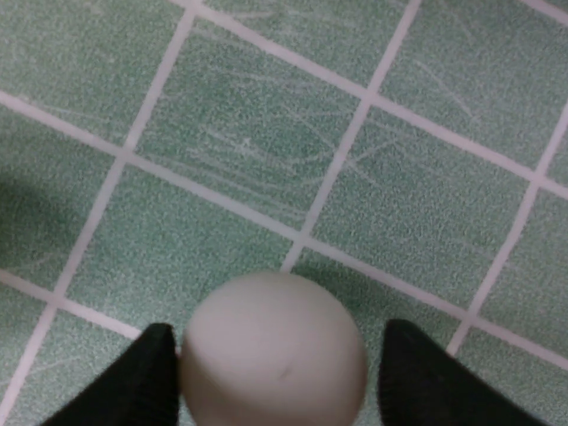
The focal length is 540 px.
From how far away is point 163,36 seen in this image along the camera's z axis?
0.132 m

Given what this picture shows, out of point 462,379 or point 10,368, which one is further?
point 10,368

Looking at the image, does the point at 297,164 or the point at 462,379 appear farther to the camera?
the point at 297,164

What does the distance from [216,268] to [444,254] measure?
0.059m

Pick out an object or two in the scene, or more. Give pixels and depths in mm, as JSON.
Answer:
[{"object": "green coffee tablecloth", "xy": [238, 147], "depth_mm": 135}]

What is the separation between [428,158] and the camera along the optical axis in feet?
0.462

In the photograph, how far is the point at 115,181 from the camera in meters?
0.132

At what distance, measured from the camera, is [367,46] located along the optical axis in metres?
0.138

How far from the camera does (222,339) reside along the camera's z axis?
0.337ft

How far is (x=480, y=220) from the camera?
5.56 inches

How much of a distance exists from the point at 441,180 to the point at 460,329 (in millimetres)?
39

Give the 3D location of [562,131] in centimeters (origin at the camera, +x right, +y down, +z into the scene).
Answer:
(7.2, -2.1, 14.4)

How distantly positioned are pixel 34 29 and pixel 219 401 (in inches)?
3.86

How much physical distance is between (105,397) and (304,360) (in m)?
0.036

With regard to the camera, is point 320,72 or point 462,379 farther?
point 320,72

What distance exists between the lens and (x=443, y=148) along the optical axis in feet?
0.462

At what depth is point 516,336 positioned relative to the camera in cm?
14.3

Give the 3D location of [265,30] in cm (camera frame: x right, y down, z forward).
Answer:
(-0.5, -4.6, 13.5)
